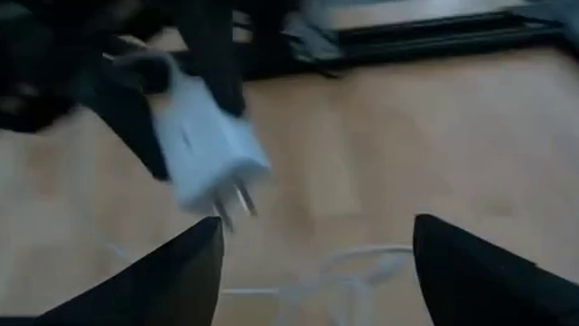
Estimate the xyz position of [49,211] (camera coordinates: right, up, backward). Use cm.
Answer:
(-24.0, -4.9, -39.1)

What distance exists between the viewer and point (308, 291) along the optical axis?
1.012 feet

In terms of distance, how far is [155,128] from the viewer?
0.571ft

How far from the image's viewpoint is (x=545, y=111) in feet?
1.45

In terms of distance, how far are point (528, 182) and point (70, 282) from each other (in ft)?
1.35

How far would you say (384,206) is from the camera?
1.190 ft

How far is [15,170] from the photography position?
44.2cm

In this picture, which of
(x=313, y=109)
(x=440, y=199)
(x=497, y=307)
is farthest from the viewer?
(x=313, y=109)

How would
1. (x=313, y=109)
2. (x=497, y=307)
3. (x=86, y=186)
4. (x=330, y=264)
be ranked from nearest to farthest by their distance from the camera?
1. (x=497, y=307)
2. (x=330, y=264)
3. (x=86, y=186)
4. (x=313, y=109)

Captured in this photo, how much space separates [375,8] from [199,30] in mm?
541

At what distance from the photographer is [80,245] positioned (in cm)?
35.7

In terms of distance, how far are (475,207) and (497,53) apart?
0.914ft

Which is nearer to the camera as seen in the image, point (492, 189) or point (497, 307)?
point (497, 307)

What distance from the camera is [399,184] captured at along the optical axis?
1.251 ft

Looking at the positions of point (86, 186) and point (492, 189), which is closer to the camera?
point (492, 189)

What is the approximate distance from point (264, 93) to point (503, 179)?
286mm

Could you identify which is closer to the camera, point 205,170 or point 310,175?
point 205,170

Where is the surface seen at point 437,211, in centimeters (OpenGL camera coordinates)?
(12.8, -4.2, -35.5)

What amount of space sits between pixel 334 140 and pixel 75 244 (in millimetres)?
273

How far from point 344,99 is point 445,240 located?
0.41 metres

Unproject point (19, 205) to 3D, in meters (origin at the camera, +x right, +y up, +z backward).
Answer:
(-0.277, -0.044, -0.401)

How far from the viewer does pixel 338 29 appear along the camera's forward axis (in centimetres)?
58.5

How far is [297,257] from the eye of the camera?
332 millimetres
